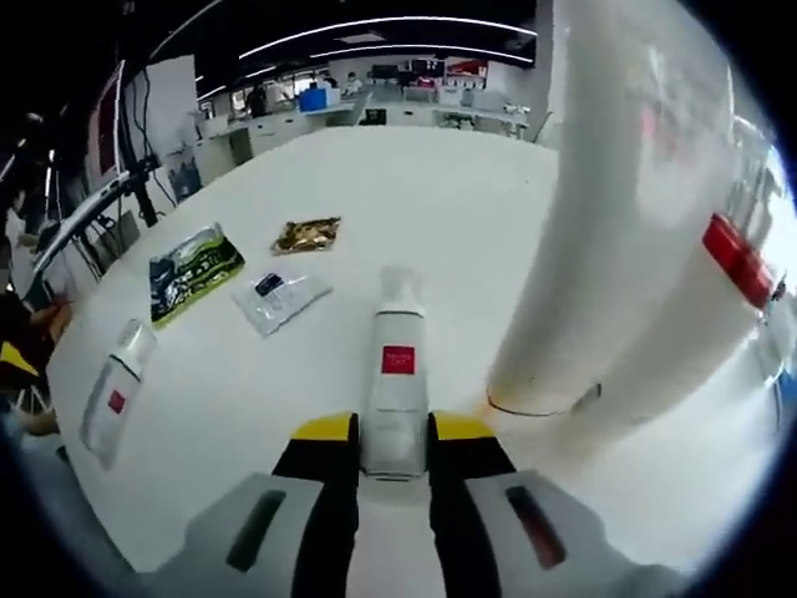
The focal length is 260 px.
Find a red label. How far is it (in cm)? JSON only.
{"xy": [396, 358], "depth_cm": 12.0}
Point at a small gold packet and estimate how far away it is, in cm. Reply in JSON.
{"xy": [311, 236], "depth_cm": 24.8}
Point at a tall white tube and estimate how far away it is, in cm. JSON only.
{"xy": [610, 279], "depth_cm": 4.3}
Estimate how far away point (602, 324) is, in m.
0.052
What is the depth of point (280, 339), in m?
0.160
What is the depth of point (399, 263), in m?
0.213
